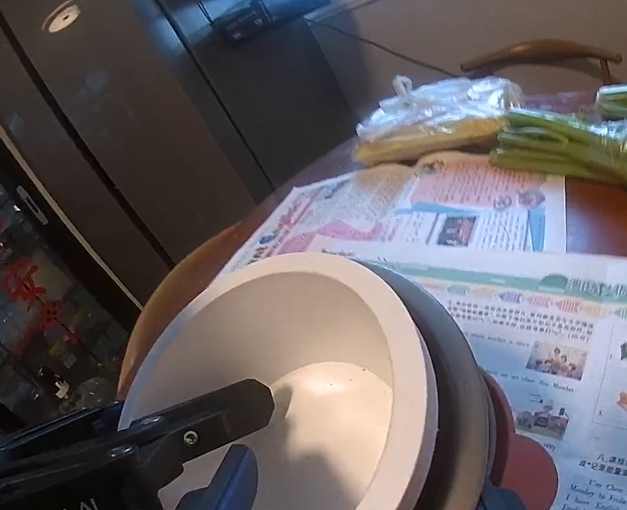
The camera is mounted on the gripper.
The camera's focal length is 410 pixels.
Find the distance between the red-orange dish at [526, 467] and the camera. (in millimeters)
132 millimeters

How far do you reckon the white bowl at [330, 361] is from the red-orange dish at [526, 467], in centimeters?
9.3 centimeters

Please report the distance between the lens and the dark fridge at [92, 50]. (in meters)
0.825 meters

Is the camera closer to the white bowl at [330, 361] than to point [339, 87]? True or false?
True

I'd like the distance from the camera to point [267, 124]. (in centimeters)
102.6 centimeters

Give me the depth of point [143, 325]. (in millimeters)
580 millimeters

